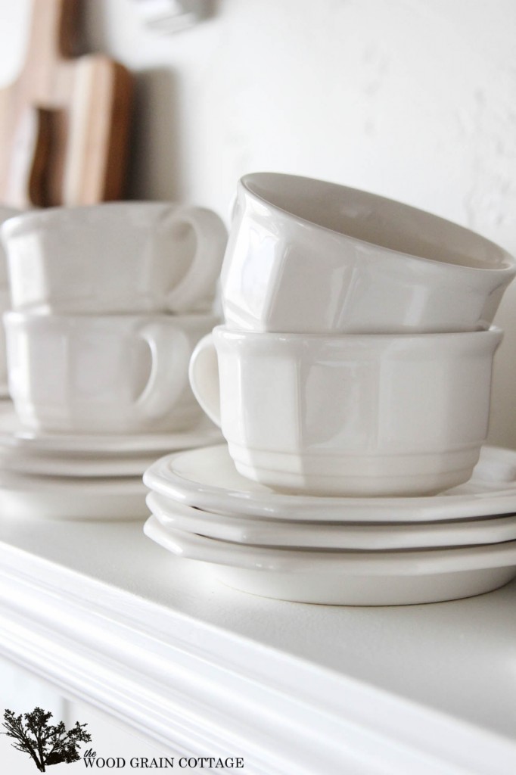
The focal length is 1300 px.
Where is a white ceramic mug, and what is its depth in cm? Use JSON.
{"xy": [349, 408], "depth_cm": 40.4}
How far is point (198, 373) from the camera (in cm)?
47.4
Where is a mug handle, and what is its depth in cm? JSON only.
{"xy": [200, 259], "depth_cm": 54.6}
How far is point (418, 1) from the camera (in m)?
0.56
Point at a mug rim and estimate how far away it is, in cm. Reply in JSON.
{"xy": [355, 337], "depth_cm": 40.0}
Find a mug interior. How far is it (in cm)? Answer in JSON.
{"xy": [377, 221], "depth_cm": 47.5}
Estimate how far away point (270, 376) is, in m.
0.41
